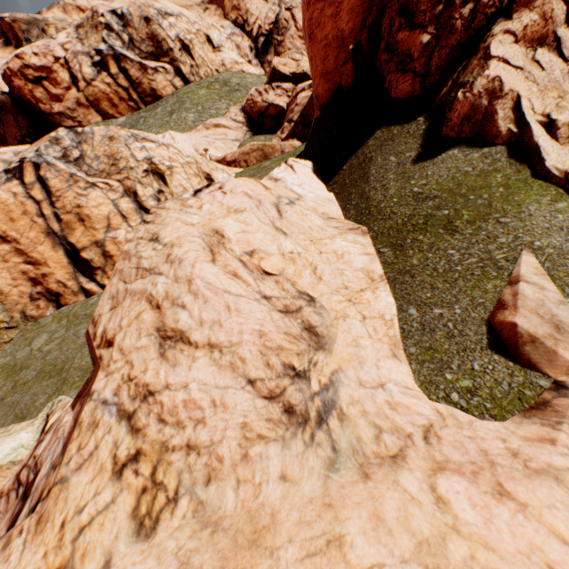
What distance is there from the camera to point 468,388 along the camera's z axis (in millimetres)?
2859

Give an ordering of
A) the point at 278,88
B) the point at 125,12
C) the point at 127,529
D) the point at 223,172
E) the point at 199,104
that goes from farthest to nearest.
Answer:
the point at 125,12 > the point at 199,104 > the point at 278,88 > the point at 223,172 > the point at 127,529

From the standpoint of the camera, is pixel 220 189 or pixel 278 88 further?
pixel 278 88

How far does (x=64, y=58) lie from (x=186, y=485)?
210 ft

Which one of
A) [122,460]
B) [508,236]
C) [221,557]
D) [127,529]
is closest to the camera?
[221,557]

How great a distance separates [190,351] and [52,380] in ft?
37.9

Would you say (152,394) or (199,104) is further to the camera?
(199,104)

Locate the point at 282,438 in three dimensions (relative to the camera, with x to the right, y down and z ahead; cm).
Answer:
(-2, 146, 269)

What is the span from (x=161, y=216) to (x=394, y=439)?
13.5 feet

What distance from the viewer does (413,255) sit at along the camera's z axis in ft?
13.0

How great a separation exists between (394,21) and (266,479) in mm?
8193

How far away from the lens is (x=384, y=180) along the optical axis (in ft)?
16.9

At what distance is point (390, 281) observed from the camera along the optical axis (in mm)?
3926

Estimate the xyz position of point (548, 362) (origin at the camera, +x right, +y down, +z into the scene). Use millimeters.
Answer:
(2489, 732, 2678)

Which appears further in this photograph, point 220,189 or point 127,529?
point 220,189

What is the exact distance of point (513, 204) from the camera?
3.70 metres

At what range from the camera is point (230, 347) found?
10.2ft

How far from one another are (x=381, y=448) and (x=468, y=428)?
84 cm

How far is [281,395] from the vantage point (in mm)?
2949

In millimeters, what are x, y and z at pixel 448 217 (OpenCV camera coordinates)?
(2342, -958, 4062)

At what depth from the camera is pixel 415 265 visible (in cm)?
387

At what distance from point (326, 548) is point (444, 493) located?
0.95 metres

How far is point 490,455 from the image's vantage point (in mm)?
2350
